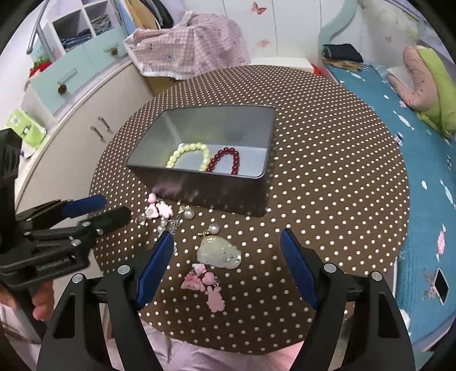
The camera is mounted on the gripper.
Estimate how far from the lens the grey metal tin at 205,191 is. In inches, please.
6.4 in or so.
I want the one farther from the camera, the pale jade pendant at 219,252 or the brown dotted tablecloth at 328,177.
The farther one is the brown dotted tablecloth.
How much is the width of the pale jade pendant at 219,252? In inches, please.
I'd put it at 1.1 in.
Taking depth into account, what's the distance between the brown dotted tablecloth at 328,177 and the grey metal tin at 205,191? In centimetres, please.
Looks like 14.3 cm.
